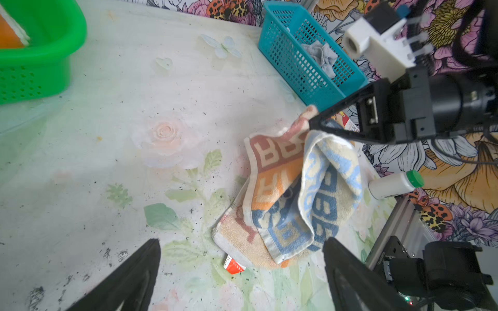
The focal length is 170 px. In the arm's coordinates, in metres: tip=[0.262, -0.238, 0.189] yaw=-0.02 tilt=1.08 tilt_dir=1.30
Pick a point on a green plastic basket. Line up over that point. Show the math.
Green plastic basket: pixel (35, 67)
Going straight down, the gripper lands at: (182, 261)
Gap right in the image ≈ -0.196 m
Gap up in the image ≈ 0.166 m
Image right, in the arm's axes = (cos(yaw), sin(yaw)) = (cos(-0.02), sin(-0.02)) = (1.000, -0.020)
Image up, in the arm's axes = (-sin(yaw), cos(yaw)) = (0.020, 1.000)
Move = gap right * image right + gap up * image up = -0.196 * (1.000, -0.020) + 0.166 * (0.020, 1.000) = (-0.193, 0.170) m
New position = tip + move = (0.262, -0.238) + (-0.193, 0.170) = (0.069, -0.068) m
Length of the move = sqrt((-0.193)^2 + 0.170^2) = 0.257 m
Already lined up (within 0.02 m)? 0.257 >= 0.02, so no
